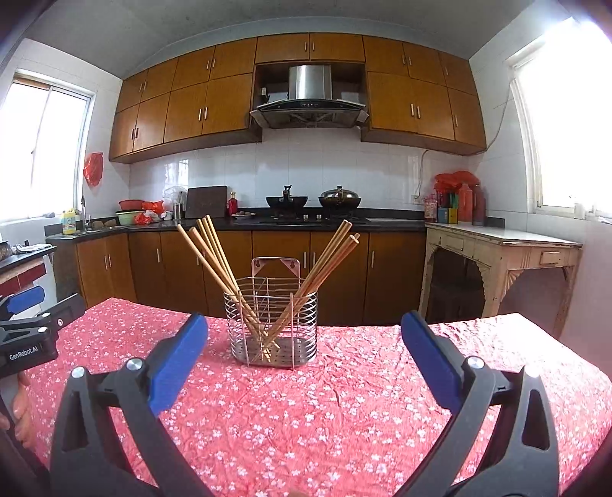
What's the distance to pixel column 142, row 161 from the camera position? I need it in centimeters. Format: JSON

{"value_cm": 199}

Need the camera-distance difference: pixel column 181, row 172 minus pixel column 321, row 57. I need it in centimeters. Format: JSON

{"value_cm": 60}

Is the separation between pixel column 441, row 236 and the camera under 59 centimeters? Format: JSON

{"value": false}

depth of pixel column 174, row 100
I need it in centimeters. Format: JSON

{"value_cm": 153}

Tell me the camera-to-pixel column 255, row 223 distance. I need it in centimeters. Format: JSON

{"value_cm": 154}

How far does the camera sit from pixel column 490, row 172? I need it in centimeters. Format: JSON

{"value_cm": 149}

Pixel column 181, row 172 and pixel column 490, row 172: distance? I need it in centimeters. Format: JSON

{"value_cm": 288}

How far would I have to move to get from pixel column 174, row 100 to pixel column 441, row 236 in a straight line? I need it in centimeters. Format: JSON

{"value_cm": 232}

